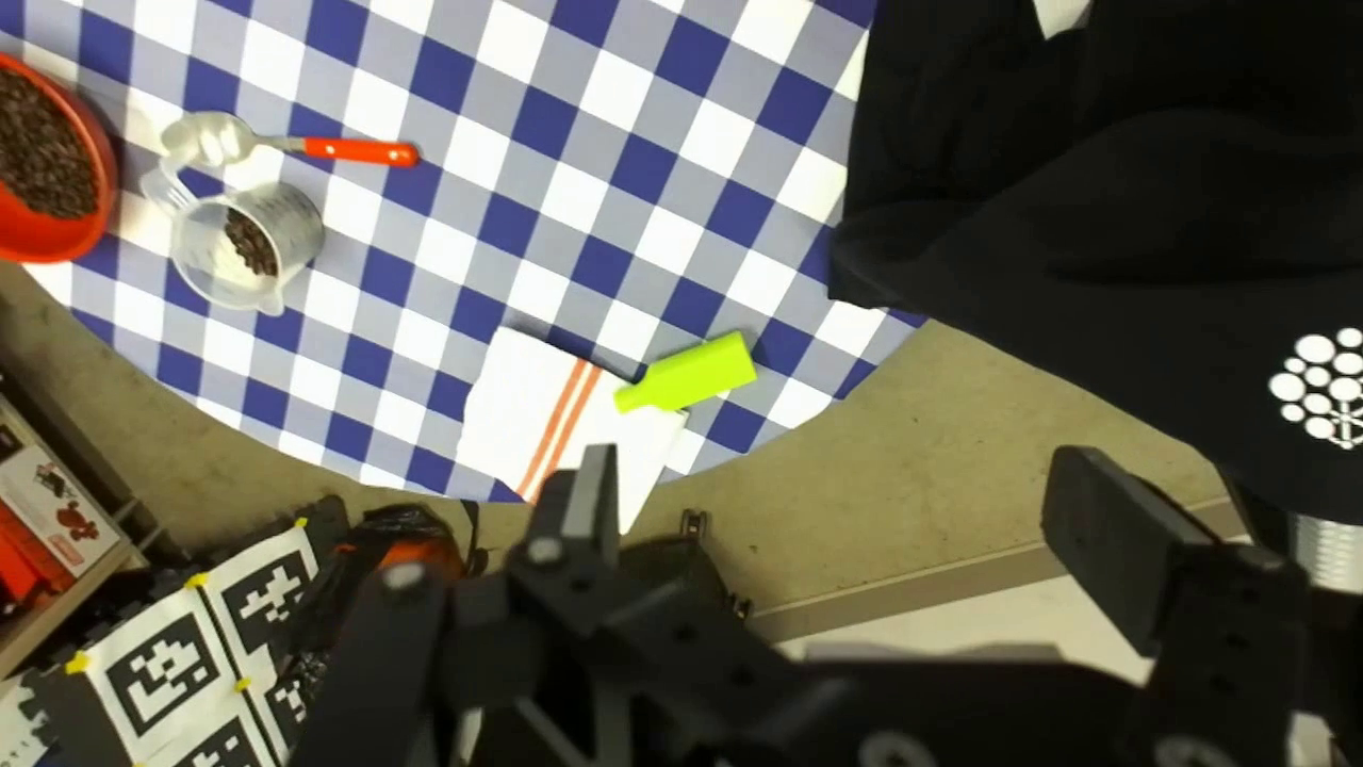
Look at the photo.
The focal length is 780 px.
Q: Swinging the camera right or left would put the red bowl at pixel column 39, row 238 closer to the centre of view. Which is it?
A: left
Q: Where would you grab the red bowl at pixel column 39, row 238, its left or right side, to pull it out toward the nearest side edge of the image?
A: left
